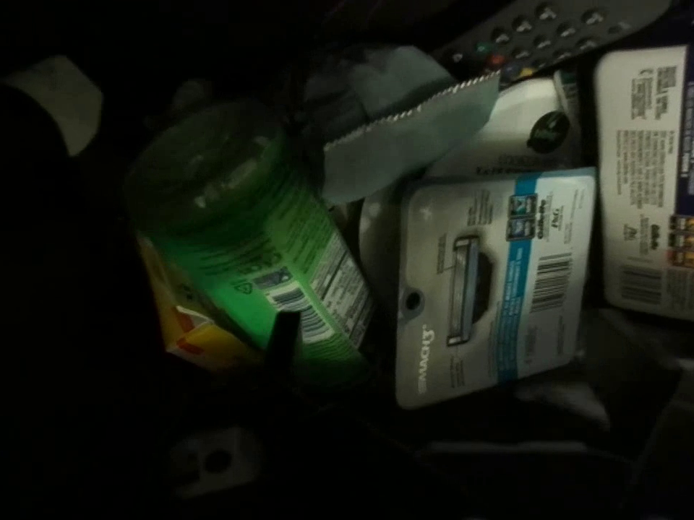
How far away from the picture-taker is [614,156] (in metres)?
0.227

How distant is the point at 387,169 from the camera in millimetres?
221

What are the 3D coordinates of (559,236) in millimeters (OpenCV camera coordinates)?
(101, -11, 253)

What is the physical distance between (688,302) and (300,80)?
204 millimetres

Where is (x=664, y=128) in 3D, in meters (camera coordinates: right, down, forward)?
(0.126, -0.052, 0.210)

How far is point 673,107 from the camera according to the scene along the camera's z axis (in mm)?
205

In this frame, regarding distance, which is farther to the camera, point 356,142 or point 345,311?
point 345,311

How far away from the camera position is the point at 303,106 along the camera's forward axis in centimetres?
22.0

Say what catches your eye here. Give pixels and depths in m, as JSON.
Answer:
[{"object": "tilted green container", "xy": [262, 253], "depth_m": 0.211}]

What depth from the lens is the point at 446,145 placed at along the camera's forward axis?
0.753ft

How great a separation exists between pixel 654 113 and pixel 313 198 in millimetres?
139

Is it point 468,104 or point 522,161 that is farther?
point 522,161

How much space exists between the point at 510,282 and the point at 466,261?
0.093ft

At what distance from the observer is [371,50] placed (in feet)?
0.734

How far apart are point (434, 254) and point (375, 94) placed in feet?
0.241

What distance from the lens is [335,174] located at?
21.2 centimetres

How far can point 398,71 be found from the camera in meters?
0.221

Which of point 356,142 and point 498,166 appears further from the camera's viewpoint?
point 498,166
